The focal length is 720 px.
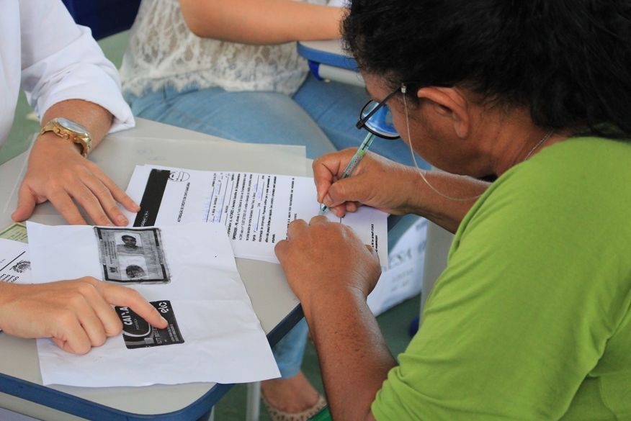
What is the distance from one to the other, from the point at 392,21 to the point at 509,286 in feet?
1.05

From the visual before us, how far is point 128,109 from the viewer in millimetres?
1323

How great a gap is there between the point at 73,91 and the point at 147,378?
27.5 inches

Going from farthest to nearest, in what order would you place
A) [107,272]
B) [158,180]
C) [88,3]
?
[88,3] → [158,180] → [107,272]

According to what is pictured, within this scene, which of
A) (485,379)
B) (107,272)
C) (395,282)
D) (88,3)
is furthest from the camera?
(395,282)

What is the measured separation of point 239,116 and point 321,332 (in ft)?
2.69

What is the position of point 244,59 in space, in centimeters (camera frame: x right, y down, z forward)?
(-17, -37, 175)

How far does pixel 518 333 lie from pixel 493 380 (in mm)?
56

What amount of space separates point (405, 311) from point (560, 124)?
1.53 m

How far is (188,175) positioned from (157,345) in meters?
0.41

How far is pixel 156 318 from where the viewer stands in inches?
33.9

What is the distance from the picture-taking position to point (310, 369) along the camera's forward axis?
203 centimetres

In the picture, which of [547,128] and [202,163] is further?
[202,163]

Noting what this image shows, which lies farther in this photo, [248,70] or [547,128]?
[248,70]

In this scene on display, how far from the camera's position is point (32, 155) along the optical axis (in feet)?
3.85

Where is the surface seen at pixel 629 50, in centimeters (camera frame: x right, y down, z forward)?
(33, -17, 76)

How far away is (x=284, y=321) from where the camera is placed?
0.91 meters

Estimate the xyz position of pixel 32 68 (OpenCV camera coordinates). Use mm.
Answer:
(-540, -271, 1376)

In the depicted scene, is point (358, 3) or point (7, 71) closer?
point (358, 3)

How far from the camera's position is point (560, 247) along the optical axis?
709 mm

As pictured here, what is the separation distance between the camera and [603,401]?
2.59 ft

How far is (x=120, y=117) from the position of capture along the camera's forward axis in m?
1.30

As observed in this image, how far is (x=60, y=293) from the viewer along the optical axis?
85cm
